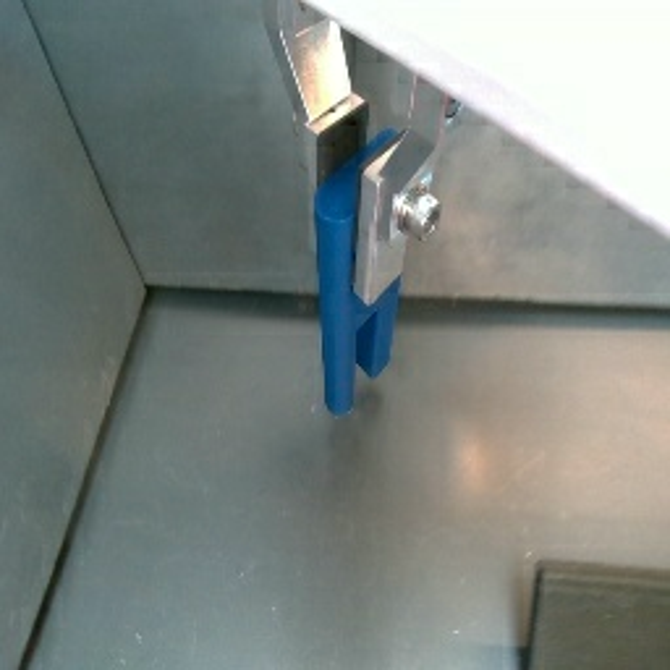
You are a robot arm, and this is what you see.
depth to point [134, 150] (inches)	10
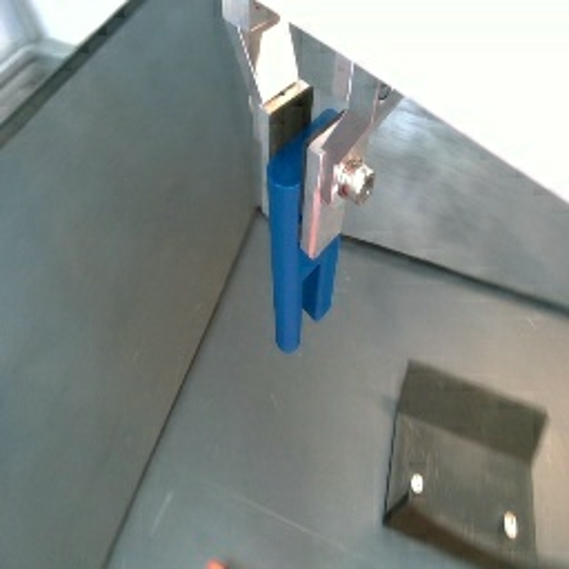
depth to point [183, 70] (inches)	16
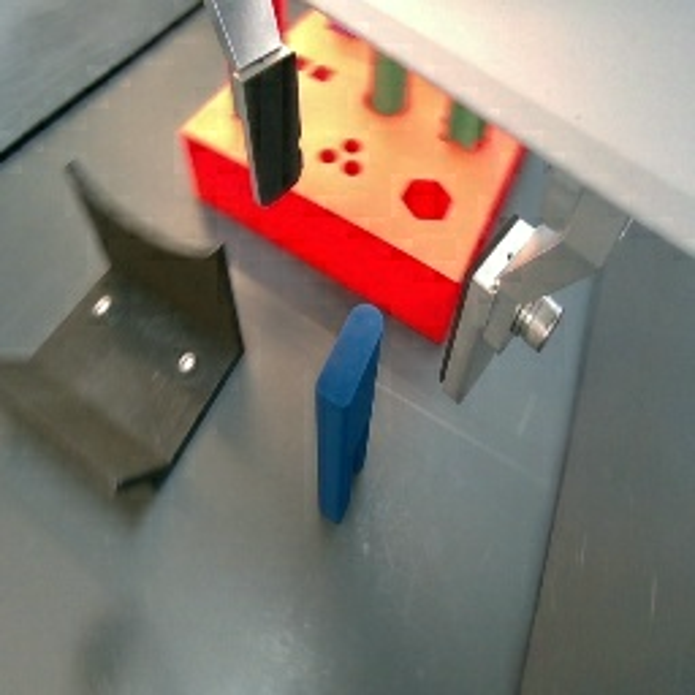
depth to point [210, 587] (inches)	9
